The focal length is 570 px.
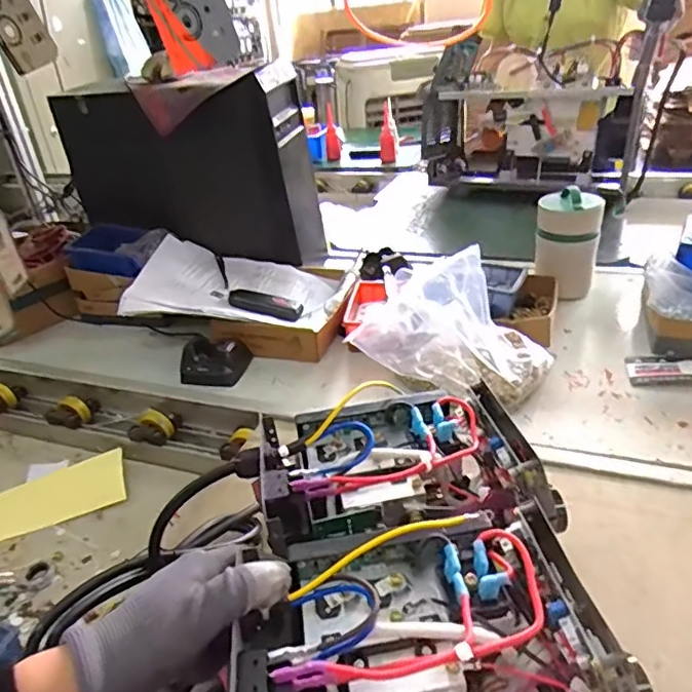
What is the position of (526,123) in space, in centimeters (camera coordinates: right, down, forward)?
(40.7, -50.2, 129.9)

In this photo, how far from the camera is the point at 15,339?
3.077 feet

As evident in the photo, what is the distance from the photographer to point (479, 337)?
72.8 cm

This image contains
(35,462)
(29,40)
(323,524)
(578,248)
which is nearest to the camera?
(323,524)

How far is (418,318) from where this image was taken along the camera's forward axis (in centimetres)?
78.5

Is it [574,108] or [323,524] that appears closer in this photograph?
[323,524]

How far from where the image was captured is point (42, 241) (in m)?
1.009

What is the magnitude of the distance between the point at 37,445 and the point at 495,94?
117.1 cm

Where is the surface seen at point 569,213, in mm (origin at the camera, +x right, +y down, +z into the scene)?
(342, -204, 880)

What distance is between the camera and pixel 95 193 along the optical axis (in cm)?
105.5

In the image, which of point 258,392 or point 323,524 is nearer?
point 323,524

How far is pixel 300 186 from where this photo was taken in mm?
1028

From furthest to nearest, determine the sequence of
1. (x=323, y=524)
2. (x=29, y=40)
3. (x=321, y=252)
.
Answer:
(x=321, y=252) → (x=29, y=40) → (x=323, y=524)

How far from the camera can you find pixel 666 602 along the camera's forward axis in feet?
1.547

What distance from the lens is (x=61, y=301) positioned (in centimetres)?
96.8

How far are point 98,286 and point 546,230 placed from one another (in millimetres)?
736

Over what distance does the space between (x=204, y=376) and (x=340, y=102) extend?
175.8 cm

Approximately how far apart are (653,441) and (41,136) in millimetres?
1870

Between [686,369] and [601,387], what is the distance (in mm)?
109

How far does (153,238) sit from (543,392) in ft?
2.159

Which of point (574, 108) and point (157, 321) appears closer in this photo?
point (157, 321)

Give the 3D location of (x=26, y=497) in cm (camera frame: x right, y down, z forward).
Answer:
(-41.5, 19.6, 74.5)

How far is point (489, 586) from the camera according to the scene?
32.8 cm
